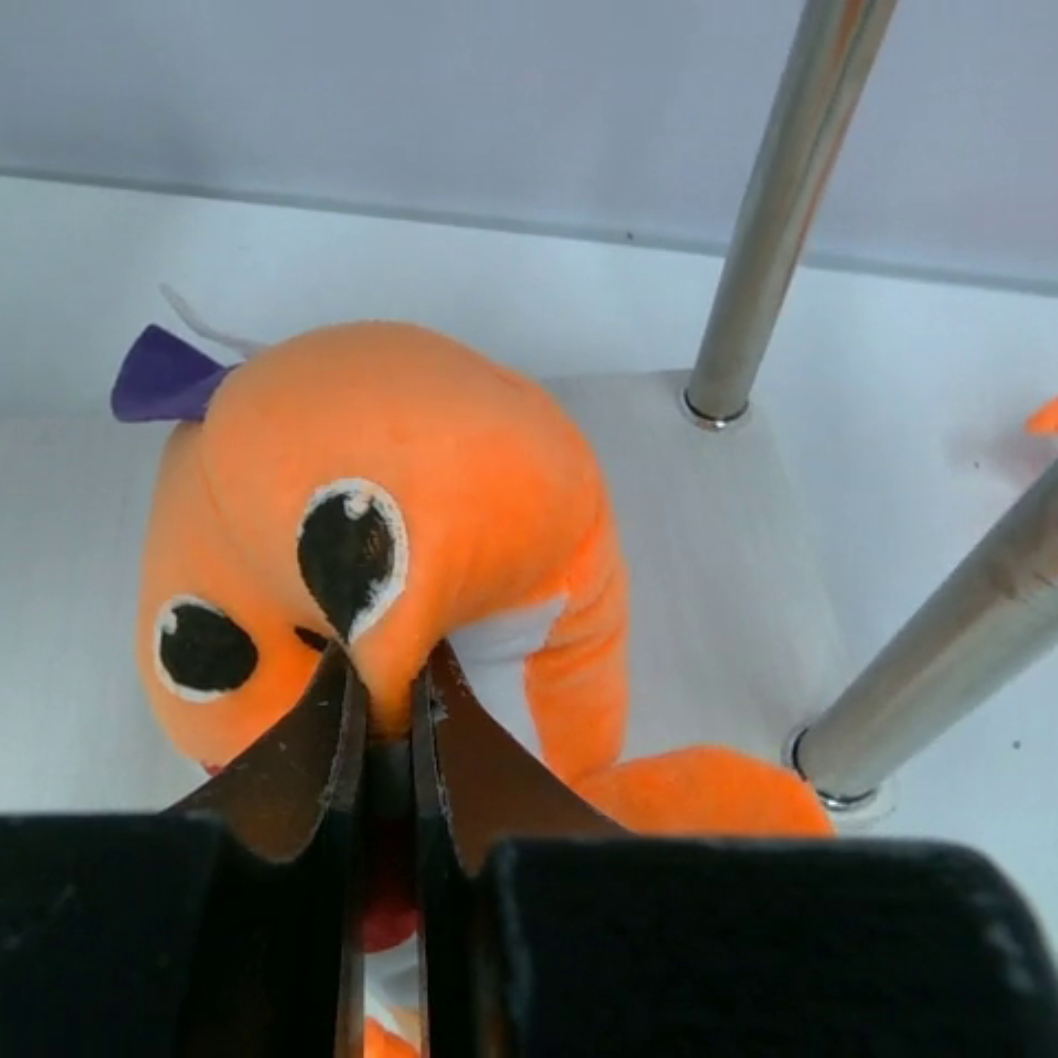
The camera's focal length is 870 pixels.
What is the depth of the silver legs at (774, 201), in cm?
27.3
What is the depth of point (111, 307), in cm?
51.4
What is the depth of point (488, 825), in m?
0.073
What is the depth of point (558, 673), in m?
0.156
